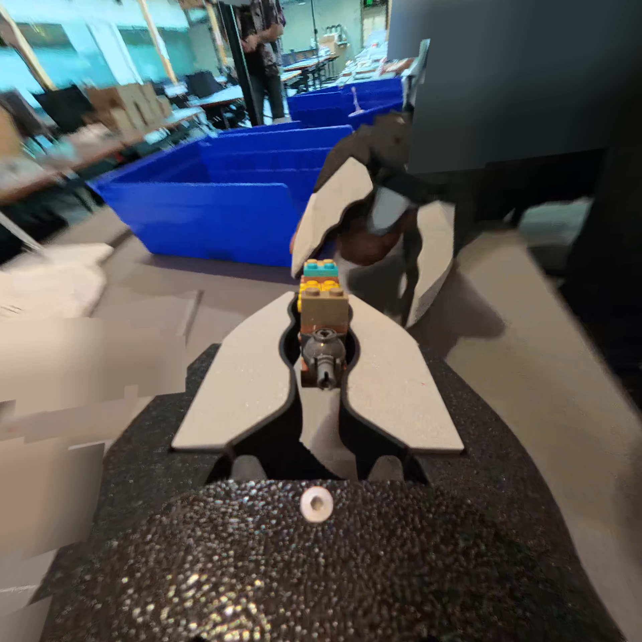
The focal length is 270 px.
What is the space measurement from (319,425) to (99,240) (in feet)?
1.709

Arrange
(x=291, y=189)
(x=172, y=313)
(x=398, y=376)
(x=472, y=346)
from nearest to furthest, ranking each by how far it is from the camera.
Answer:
(x=398, y=376)
(x=472, y=346)
(x=172, y=313)
(x=291, y=189)

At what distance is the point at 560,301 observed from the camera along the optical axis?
248 millimetres

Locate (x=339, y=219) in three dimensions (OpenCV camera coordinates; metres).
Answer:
(0.012, -0.065, 0.172)

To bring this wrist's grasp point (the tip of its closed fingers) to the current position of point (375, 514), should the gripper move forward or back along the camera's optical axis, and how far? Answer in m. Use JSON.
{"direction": "back", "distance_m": 0.095}

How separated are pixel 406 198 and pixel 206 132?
4.626 m

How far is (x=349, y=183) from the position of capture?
0.180m

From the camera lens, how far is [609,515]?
13.4 centimetres

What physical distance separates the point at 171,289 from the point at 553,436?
15.10 inches

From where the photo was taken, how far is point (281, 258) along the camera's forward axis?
32.3 cm

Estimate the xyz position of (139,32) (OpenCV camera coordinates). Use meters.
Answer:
(-3.339, -5.305, 4.949)

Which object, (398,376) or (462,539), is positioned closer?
(462,539)

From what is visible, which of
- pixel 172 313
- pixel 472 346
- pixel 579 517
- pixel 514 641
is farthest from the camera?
pixel 172 313

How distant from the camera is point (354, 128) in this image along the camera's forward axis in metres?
0.712

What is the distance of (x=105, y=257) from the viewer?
42.2cm

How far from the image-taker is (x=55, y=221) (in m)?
1.717

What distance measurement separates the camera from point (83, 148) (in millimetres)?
1782

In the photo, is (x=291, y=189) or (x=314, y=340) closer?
(x=314, y=340)

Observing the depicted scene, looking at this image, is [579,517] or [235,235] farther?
[235,235]

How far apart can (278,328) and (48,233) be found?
2.349 m

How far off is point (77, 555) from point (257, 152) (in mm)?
508

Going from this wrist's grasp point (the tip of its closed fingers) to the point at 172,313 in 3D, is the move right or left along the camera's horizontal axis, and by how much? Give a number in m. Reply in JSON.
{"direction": "left", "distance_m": 0.164}

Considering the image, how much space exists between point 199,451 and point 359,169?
7.46 inches

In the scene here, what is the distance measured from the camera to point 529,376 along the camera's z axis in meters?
0.191

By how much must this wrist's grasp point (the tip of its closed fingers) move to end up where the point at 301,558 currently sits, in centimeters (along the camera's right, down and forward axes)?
(-0.2, 4.9, -10.0)

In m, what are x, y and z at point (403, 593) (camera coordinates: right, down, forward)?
(0.012, 0.040, 0.039)

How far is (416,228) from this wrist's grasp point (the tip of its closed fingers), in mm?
92
